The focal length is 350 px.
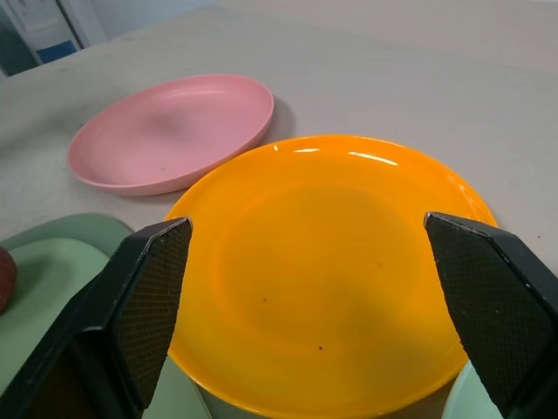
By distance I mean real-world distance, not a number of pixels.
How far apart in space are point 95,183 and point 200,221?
3.96 inches

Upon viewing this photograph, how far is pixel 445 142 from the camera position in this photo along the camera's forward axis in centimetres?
24.5

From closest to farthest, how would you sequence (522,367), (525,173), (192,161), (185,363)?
1. (522,367)
2. (185,363)
3. (525,173)
4. (192,161)

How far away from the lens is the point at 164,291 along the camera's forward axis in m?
0.08

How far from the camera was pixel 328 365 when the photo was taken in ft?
0.50

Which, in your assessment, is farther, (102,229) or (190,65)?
(190,65)

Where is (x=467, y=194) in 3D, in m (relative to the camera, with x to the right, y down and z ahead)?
(0.110, -0.008, 0.193)

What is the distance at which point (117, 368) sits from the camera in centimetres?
6.0

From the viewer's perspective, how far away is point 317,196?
0.761 feet

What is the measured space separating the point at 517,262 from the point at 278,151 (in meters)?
0.20

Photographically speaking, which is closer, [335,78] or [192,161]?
[192,161]

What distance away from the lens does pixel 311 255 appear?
20.1 cm

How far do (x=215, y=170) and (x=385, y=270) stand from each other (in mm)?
137

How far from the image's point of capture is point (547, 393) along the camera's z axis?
0.06 metres

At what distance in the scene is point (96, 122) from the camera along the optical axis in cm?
36.0

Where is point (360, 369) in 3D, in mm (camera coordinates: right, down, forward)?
(37, 69, 147)

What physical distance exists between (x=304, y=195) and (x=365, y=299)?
0.281 ft

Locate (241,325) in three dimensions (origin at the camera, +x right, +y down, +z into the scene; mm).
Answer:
(-17, 59, 174)

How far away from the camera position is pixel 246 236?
8.58 inches

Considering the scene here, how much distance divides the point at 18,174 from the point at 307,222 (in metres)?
0.30

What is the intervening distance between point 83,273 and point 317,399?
0.524 feet

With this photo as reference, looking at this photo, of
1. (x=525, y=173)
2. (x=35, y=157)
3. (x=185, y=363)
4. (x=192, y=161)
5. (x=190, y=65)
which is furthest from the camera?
(x=190, y=65)

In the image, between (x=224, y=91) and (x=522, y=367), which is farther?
(x=224, y=91)
